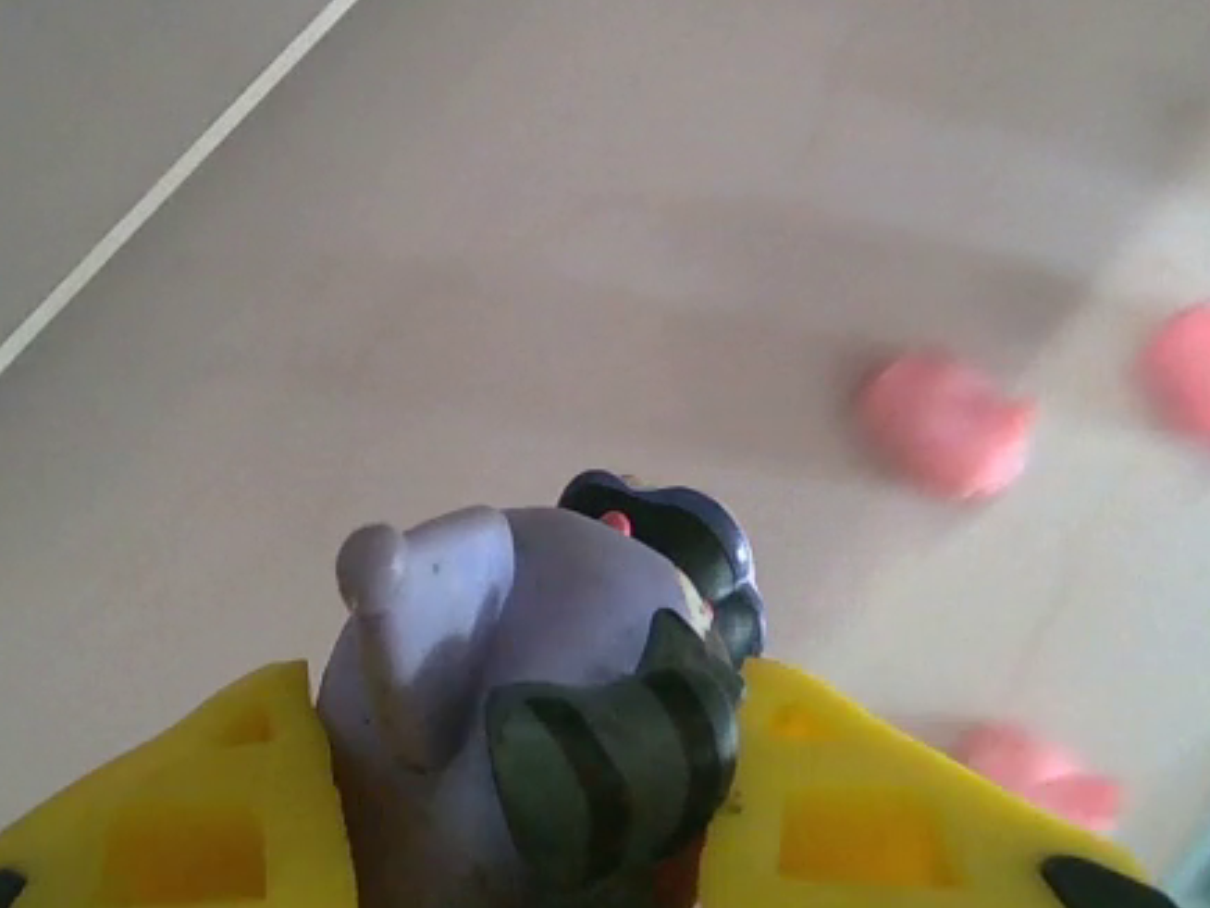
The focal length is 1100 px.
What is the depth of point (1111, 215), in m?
0.315
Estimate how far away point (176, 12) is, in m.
0.215
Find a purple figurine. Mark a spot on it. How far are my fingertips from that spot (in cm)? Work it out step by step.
Where the fingertips would meet: pixel (533, 746), depth: about 9.4 cm
Purple figurine: pixel (528, 701), depth: about 7.2 cm
Ahead = object depth - fingertip depth = 7.2 - 9.4 = -2.2 cm
Right of the fingertips: about -0.1 cm
Down from the fingertips: about -1.1 cm
Distance = sqrt(ahead^2 + right^2 + down^2) = sqrt((-2.2)^2 + (-0.1)^2 + (-1.1)^2) = 2.5 cm
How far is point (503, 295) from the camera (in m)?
0.289
